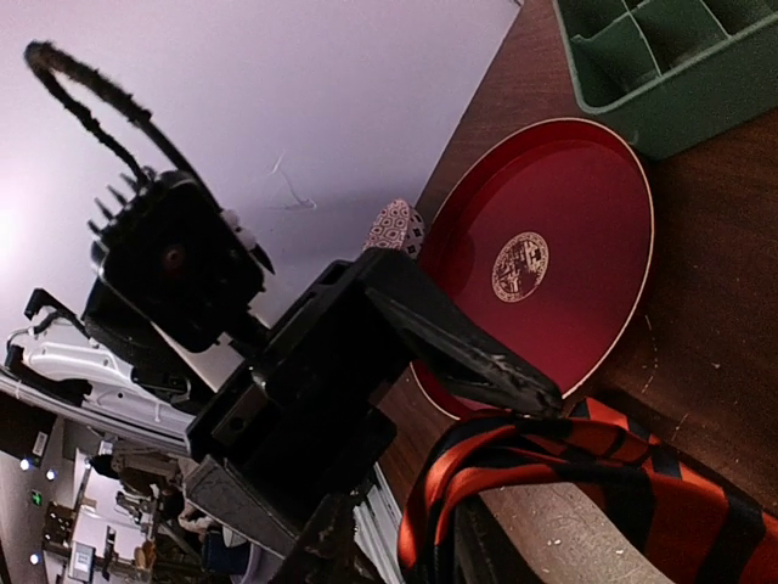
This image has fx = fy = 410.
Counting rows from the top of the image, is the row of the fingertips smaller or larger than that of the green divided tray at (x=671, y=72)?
The row number is larger for the fingertips.
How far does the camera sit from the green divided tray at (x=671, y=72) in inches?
From the look of it, the green divided tray is 7.5 inches from the camera.
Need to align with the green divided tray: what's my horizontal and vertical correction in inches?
For the TCP to aim directly at the green divided tray, the required in-plane correction is 6.7 inches to the right and 5.3 inches up.
